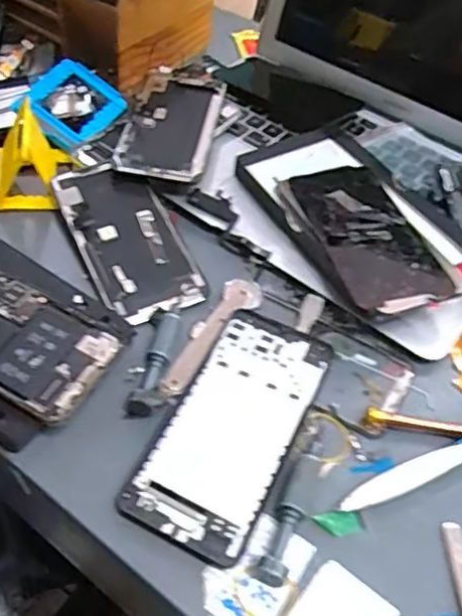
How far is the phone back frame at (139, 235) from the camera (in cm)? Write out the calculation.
Opposite edges: (96, 166), (163, 311)
Actual size ≈ 12.1 cm
Size in the image = √((163 - 96)² + (311 - 166)²) = 160 px
Focal length ≈ 630 px
Distance from the camera = focal length × actual size / size in the image = 630 × 12.1 / 160 = 47.6 cm
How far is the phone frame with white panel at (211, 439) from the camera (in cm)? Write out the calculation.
Opposite edges: (281, 323), (171, 541)
Actual size ≈ 14.7 cm
Size in the image = √((281 - 171)² + (541 - 323)²) = 244 px
Distance from the camera = focal length × actual size / size in the image = 630 × 14.7 / 244 = 38.0 cm
